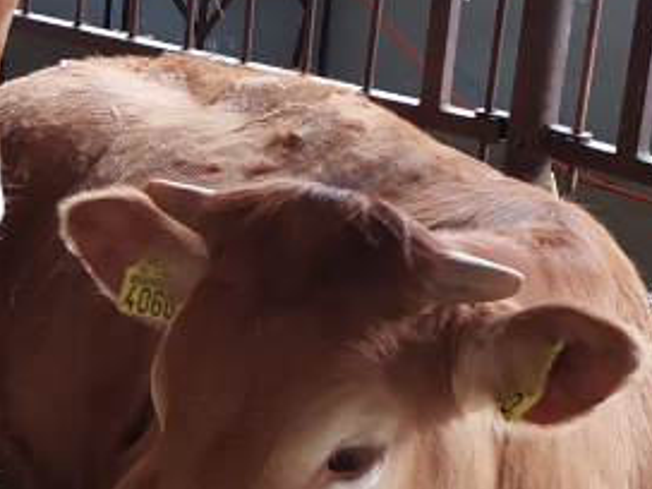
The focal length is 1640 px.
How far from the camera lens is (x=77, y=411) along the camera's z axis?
2772 millimetres

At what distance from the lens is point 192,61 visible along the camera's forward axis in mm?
3369

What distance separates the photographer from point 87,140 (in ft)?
9.80

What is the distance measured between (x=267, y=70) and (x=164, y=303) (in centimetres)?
154

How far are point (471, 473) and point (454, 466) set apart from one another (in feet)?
0.14

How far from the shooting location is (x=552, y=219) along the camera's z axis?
2495 mm

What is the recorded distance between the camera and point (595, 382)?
73.7 inches

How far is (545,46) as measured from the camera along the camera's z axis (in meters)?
3.75

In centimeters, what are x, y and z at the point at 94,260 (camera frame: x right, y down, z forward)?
(-29, 2, 205)

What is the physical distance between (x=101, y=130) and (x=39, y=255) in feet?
0.86

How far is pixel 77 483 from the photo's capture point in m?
2.80

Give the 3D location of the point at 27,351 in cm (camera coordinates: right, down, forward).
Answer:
(-52, 19, 287)

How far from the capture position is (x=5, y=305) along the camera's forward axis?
2942 millimetres

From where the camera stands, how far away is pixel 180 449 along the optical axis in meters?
1.87

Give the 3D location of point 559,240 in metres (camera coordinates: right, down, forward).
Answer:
(0.31, -0.01, 2.37)

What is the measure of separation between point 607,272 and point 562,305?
2.22 feet
